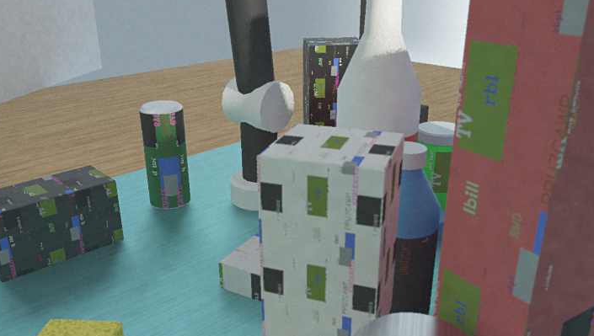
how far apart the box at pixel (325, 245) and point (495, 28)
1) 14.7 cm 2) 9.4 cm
1
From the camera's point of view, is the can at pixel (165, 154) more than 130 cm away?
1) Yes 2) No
2
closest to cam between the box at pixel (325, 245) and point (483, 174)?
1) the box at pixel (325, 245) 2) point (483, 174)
2
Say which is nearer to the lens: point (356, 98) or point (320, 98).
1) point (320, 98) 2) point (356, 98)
2
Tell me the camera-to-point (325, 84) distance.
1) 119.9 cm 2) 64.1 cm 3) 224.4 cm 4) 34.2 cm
2
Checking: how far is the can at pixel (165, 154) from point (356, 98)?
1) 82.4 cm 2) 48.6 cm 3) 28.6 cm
3
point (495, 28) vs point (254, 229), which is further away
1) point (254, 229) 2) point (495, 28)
1
